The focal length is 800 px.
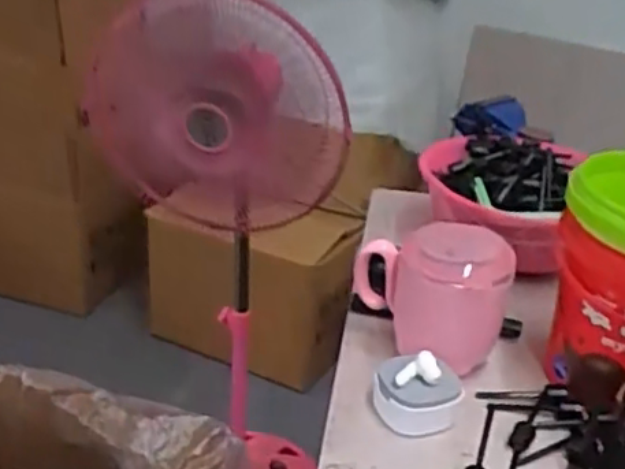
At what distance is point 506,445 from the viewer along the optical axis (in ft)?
1.657

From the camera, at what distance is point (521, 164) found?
689 millimetres

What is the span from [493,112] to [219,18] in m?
0.388

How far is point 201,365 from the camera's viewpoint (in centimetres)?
177.9

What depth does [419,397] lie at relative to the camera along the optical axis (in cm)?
50.3

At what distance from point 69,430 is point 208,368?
81.0cm

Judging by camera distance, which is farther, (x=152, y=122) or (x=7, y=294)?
(x=7, y=294)

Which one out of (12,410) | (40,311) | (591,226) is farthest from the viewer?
(40,311)

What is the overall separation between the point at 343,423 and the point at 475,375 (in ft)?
0.341

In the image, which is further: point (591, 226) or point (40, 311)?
point (40, 311)

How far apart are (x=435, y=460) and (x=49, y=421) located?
24.33 inches

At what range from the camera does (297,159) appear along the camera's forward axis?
3.569 feet

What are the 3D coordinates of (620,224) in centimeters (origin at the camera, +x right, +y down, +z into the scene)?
(18.7, -0.6, 47.7)

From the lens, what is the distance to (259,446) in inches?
56.67

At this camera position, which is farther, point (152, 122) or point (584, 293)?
point (152, 122)

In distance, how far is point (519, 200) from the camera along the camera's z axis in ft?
2.190

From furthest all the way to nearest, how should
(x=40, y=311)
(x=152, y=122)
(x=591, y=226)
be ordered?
(x=40, y=311)
(x=152, y=122)
(x=591, y=226)

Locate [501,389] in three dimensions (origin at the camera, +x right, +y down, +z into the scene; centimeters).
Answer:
(13.1, 10.8, 54.9)

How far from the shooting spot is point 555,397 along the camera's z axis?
0.530 metres

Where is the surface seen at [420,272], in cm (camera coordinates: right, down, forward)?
(7.3, 2.6, 53.5)

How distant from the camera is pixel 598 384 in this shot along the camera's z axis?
51.7 centimetres

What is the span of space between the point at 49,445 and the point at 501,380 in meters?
0.646

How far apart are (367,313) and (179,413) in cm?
37.3
